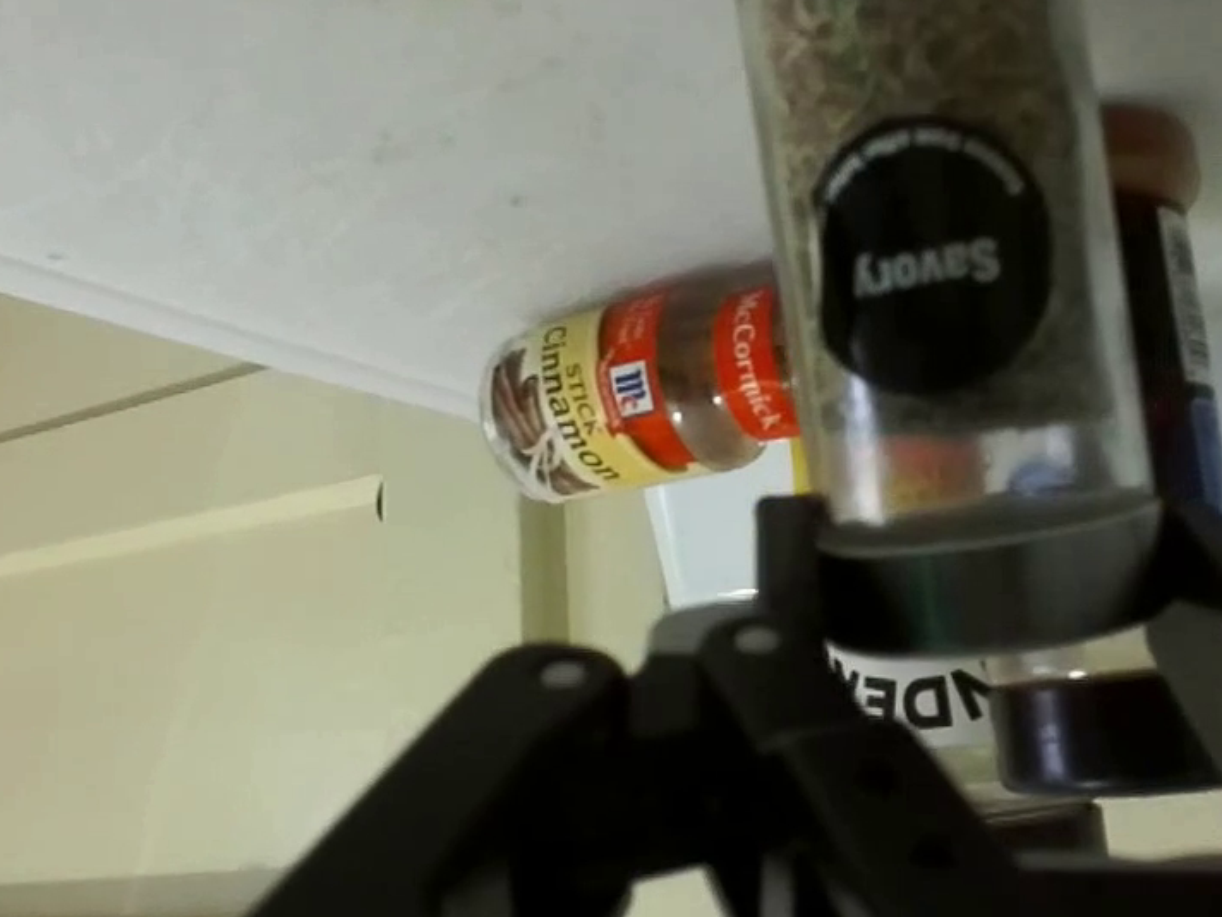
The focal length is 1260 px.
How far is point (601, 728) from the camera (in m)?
0.113
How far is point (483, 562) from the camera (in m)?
0.605
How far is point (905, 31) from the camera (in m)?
0.146
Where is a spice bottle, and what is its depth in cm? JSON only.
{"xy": [634, 400], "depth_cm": 28.2}
